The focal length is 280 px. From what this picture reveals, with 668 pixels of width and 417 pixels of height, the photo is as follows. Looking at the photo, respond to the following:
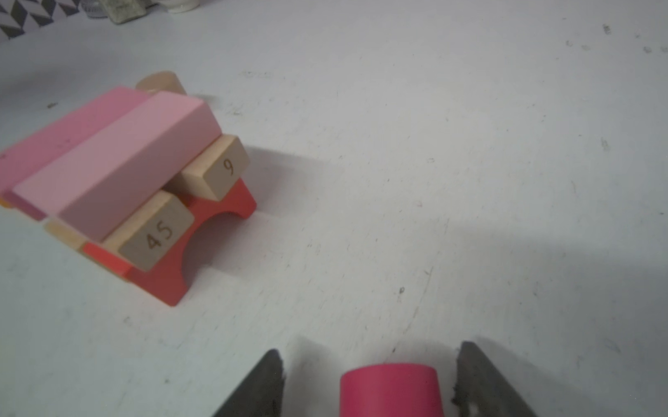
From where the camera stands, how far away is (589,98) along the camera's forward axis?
15.4 centimetres

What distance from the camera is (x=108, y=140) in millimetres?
112

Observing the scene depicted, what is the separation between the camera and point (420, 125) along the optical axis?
16.9 centimetres

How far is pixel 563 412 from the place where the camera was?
76 mm

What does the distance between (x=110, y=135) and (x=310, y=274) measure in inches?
3.64

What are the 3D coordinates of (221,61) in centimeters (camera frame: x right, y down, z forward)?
(-10.9, -13.7, 28.9)

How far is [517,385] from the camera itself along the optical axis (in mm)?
82

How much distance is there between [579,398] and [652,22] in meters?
0.291

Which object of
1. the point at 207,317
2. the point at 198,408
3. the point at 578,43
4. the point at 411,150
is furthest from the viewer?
the point at 578,43

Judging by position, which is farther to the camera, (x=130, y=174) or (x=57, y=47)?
(x=57, y=47)

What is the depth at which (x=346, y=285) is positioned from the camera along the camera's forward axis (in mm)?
115

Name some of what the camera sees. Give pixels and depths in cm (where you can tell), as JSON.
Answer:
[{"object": "tan cylinder", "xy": [160, 81], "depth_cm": 21.0}, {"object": "dark pink cylinder", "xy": [392, 403]}]

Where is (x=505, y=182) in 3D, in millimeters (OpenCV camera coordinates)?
(86, -12, 130)

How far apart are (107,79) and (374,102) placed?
0.288 meters

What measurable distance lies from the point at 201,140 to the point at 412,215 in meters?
0.097

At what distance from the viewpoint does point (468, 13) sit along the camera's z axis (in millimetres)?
263

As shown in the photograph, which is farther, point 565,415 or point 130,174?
point 130,174

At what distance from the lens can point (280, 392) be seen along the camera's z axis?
0.084m
